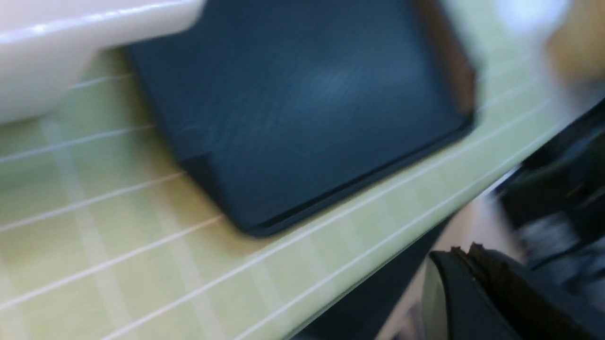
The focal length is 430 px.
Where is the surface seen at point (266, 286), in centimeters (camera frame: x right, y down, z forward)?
(-2.6, 7.8, 29.7)

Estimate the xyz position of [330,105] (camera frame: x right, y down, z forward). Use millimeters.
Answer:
(25, -66, 398)

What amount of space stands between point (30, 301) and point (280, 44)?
0.903ft

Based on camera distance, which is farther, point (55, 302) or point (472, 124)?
point (472, 124)

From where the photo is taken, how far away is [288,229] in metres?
0.330

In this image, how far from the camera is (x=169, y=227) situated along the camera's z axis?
0.891 ft

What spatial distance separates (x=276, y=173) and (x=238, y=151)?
0.116ft

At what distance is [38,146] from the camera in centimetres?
24.5

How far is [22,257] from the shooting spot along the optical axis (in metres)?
0.220

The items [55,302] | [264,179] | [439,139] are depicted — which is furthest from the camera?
[439,139]

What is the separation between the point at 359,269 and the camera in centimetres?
36.3

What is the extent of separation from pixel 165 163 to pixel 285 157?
0.323 ft

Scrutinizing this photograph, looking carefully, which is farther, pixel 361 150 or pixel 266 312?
pixel 361 150

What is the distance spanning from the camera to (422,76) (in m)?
0.508

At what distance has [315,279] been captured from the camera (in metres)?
0.328

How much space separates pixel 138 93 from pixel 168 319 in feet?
0.499

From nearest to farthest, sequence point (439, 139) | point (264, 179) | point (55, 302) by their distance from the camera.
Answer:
point (55, 302), point (264, 179), point (439, 139)

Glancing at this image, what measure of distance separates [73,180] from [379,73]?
1.055ft

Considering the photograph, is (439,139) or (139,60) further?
(439,139)

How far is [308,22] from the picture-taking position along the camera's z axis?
1.376 feet

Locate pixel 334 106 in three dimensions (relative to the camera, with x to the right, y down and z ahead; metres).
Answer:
(0.029, -0.064, 0.401)

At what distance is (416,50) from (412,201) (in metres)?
0.200

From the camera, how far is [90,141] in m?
0.262
